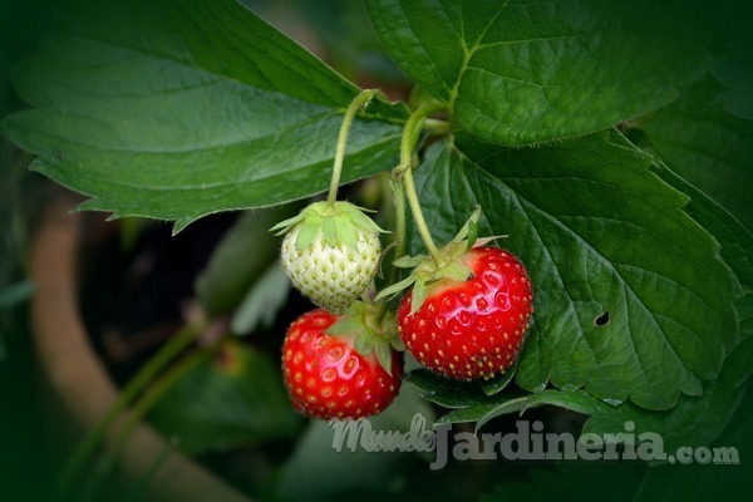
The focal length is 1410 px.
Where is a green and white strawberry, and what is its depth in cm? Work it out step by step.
Pixel: (330, 252)
Edge pixels: (318, 202), (344, 310)
Size in the image = sqrt((344 - 318)^2 + (310 - 202)^2) = 111 px
Actual size: about 2.3 cm
Distance = focal length * actual size / size in the image = 1410 * 2.3 / 111 = 29.2 cm
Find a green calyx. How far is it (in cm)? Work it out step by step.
Pixel: (438, 265)
Edge pixels: (375, 300), (501, 236)
Size in the image = sqrt((501 - 375)^2 + (300 - 236)^2) = 141 px
Actual size: about 2.9 cm
Distance = focal length * actual size / size in the image = 1410 * 2.9 / 141 = 29.0 cm
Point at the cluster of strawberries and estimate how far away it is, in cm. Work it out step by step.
Pixel: (373, 339)
Edge pixels: (290, 326), (531, 309)
Size in the image = sqrt((531 - 290)^2 + (326 - 309)^2) = 242 px
Actual size: about 5.0 cm
Distance = focal length * actual size / size in the image = 1410 * 5.0 / 242 = 29.1 cm
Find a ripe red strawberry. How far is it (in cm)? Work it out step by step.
Pixel: (471, 316)
Edge pixels: (419, 362), (525, 269)
Size in the image = sqrt((525 - 419)^2 + (362 - 269)^2) = 141 px
Actual size: about 2.9 cm
Distance = focal length * actual size / size in the image = 1410 * 2.9 / 141 = 29.0 cm
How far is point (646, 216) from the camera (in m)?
0.286
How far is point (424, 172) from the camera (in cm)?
32.0
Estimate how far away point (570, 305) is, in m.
0.298
